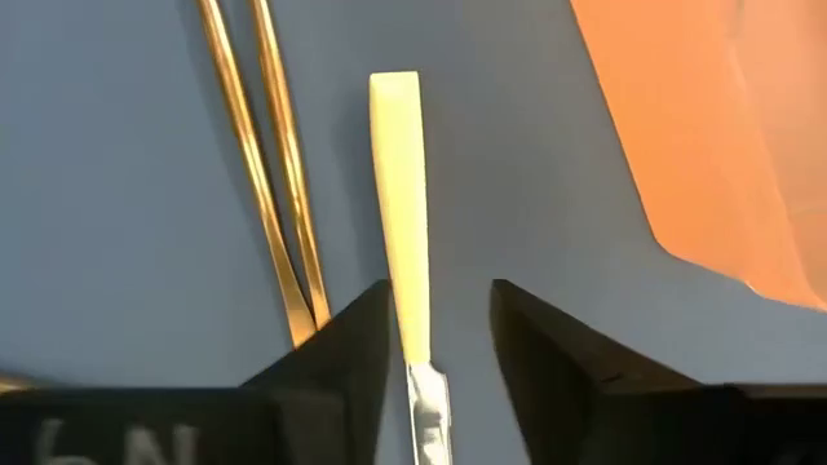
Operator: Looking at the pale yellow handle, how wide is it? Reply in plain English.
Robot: I'd estimate 0.017 meters.
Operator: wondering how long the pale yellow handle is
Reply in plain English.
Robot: Roughly 0.108 meters.
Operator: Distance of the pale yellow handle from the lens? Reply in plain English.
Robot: Roughly 0.149 meters from the viewpoint.
